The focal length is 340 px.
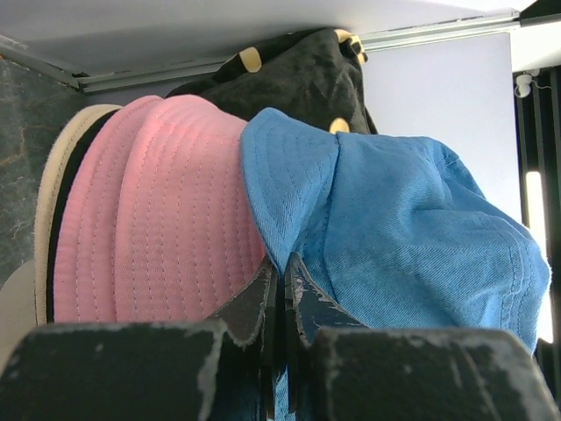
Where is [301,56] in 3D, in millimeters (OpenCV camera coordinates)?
(26, -268, 596)

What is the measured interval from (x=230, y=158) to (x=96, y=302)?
84mm

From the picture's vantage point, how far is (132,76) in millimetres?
718

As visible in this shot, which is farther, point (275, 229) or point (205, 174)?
point (205, 174)

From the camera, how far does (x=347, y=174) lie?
18.1cm

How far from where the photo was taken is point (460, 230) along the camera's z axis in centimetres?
16.8

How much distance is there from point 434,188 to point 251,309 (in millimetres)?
140

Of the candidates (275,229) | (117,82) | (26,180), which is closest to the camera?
(275,229)

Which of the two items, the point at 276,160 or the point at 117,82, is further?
the point at 117,82

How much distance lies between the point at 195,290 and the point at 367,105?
0.703 meters

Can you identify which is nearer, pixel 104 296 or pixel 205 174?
pixel 104 296

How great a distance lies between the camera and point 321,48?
1.977 ft

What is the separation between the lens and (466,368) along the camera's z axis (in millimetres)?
31

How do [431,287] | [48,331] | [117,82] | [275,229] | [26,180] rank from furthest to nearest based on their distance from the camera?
[117,82], [26,180], [431,287], [275,229], [48,331]

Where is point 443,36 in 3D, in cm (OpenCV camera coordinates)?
(34.2, -37.6, 73.3)

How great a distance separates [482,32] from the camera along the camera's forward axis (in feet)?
2.414

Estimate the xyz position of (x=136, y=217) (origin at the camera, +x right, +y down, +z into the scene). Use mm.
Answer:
(-64, 3, 146)

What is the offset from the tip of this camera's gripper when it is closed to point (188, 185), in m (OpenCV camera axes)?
(-0.042, -0.030, 0.007)

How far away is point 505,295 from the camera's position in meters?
0.157

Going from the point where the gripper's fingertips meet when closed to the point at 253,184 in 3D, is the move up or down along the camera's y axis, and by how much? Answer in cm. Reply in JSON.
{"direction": "up", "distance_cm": 3.0}

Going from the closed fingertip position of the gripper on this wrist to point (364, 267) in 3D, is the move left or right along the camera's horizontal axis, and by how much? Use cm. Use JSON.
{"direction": "right", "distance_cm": 3.8}

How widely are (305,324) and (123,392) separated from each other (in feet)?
0.149

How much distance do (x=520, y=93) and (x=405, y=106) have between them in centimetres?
185.2

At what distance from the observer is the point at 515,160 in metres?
0.788

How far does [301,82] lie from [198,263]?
1.581 feet

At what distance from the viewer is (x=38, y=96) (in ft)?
1.836

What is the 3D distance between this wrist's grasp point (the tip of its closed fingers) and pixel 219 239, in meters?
0.028
